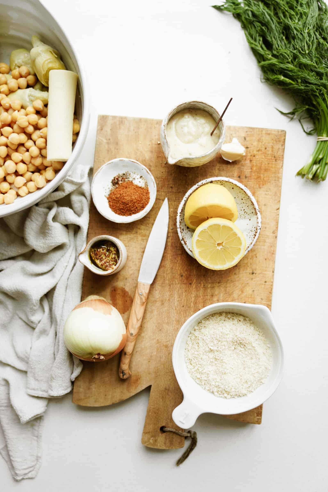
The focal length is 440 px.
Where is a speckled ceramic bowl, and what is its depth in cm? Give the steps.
Pixel: (243, 209)
Edge pixels: (176, 220), (258, 208)
Size in the image = √((258 − 176)² + (220 − 208)²) = 83 px
Physical size ≈ 10.0 cm
Distance from the camera = focal length × physical size / size in the image = 440 × 10.0 / 83 = 53.0 cm
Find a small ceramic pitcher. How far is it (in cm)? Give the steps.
Pixel: (195, 158)
Edge pixels: (181, 165), (204, 102)
Size in the image = √((204 − 181)² + (165 − 102)²) = 67 px
Physical size ≈ 7.7 cm
Distance from the camera = focal length × physical size / size in the image = 440 × 7.7 / 67 = 50.6 cm
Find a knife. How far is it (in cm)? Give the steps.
Pixel: (145, 285)
Edge pixels: (121, 378), (165, 198)
Size in the image = √((165 − 121)² + (378 − 198)²) = 185 px
Physical size ≈ 22.6 cm
Distance from the camera = focal length × physical size / size in the image = 440 × 22.6 / 185 = 53.8 cm
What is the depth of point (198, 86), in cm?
58.1
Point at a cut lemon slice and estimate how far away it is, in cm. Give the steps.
Pixel: (218, 244)
Edge pixels: (192, 238), (245, 249)
Size in the image = √((245 − 192)² + (249 − 238)²) = 54 px
Physical size ≈ 6.1 cm
Distance from the camera = focal length × physical size / size in the image = 440 × 6.1 / 54 = 49.7 cm
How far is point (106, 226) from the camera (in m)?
0.551
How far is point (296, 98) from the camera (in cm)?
58.1
